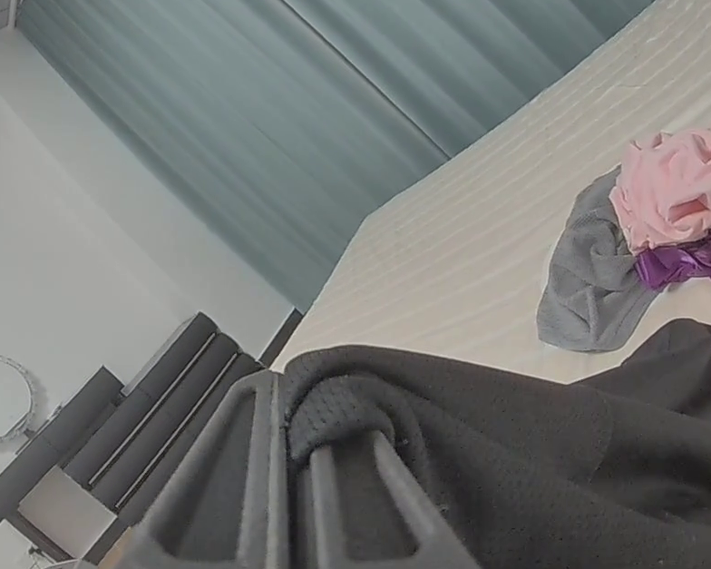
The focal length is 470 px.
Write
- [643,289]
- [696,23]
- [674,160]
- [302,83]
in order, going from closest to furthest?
[674,160] < [643,289] < [696,23] < [302,83]

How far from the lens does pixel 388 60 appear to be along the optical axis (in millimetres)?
1698

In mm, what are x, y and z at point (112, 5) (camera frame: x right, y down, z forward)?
(-1292, -1430, 1976)

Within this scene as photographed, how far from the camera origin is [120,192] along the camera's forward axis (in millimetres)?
2656

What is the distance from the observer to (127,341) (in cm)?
276.7

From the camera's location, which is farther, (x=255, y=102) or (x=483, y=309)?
(x=255, y=102)

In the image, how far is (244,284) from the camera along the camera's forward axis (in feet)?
9.924

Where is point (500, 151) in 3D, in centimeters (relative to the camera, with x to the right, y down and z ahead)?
(40.5, -34.6, 124.9)

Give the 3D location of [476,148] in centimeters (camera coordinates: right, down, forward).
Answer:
(39.0, -40.9, 143.7)

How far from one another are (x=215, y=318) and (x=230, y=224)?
23.15 inches

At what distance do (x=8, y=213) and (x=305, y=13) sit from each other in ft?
7.481

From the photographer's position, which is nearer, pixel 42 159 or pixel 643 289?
pixel 643 289

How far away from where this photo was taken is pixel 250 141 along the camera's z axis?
2290 mm

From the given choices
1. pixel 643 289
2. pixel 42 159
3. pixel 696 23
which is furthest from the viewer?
pixel 42 159

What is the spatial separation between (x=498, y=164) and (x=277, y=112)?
1.266m

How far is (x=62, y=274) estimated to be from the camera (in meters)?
2.608

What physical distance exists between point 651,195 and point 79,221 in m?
3.099

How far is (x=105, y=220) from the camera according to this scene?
260.3cm

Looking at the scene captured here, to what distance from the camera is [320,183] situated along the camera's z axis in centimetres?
231.9

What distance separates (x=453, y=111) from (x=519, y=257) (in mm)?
1122

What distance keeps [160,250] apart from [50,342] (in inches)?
34.37

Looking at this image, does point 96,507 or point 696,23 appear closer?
point 696,23

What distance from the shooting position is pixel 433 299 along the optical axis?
982mm
